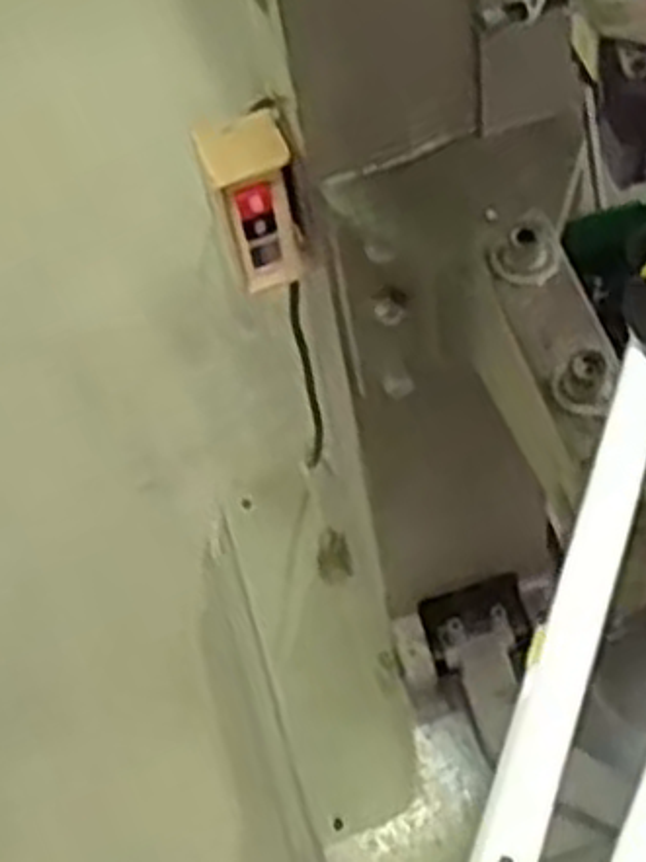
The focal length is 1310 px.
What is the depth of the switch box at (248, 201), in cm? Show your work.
Edges: (238, 117), (285, 285)
Physical size ≈ 10.7 cm
Size in the image = √((285 - 238)² + (285 - 117)²) = 174 px
Depth = focal length × physical size / size in the image = 1310 × 10.7 / 174 = 80.6 cm
